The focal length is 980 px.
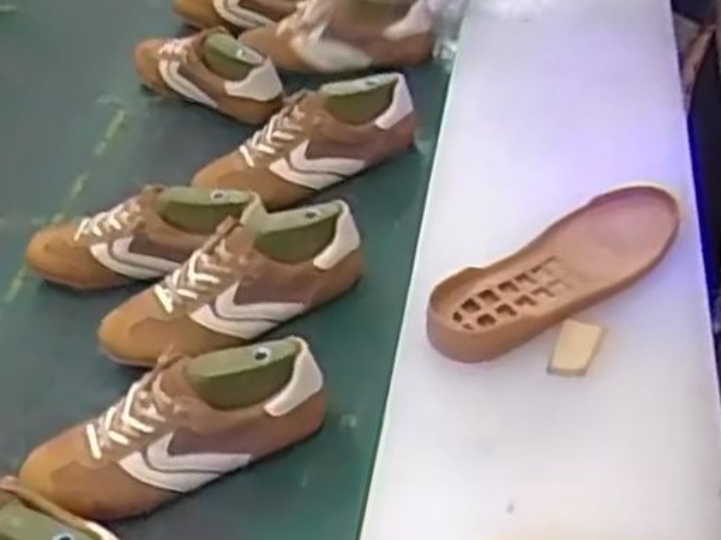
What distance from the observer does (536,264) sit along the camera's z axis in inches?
34.36

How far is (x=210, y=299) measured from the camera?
90.6 centimetres

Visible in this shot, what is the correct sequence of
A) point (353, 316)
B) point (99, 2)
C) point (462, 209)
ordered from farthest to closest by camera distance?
1. point (99, 2)
2. point (462, 209)
3. point (353, 316)

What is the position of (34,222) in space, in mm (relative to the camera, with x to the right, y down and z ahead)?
(-381, -56, 1110)

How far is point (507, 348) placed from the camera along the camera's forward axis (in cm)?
81.4

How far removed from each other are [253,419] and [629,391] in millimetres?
293

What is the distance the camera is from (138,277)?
99.5 cm

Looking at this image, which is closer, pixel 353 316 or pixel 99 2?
pixel 353 316

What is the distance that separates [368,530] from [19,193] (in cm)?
64.7

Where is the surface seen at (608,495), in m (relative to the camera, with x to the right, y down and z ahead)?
(0.171, 0.157, 0.703)

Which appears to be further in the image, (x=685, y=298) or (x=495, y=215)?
(x=495, y=215)

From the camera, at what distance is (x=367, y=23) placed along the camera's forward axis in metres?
1.27

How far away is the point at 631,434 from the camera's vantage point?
73.5 cm

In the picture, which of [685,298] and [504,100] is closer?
[685,298]

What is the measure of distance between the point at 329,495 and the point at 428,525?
5.26 inches

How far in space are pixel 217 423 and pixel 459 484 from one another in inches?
7.70

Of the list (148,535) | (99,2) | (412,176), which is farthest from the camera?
(99,2)

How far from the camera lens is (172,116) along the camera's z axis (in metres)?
1.26

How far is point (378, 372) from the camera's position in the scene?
88.6 cm

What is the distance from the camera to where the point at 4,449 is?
34.41 inches

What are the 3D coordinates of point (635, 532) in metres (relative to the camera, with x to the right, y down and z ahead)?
(0.183, 0.176, 0.680)

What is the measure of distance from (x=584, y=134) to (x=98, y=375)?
728 mm

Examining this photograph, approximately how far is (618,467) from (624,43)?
74.4cm
